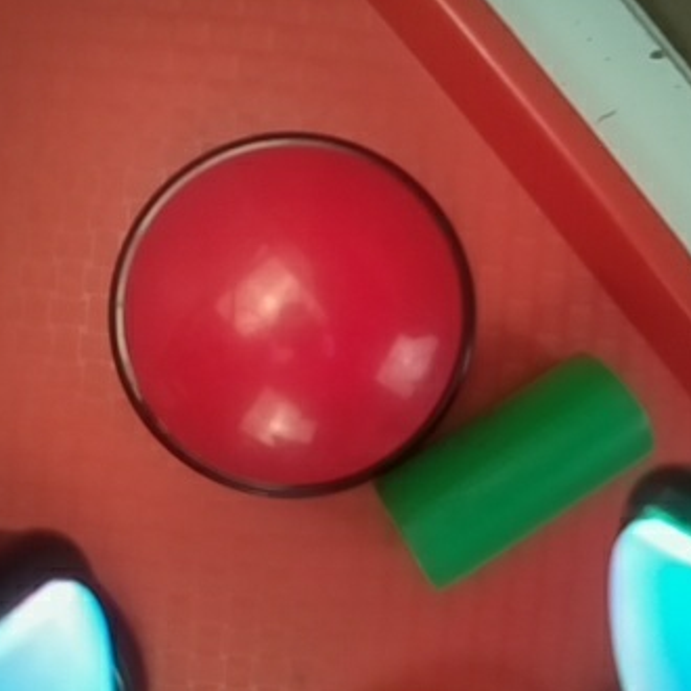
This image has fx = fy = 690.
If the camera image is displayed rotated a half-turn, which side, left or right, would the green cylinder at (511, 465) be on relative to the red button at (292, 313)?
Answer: left
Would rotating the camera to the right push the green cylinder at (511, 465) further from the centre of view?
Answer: no
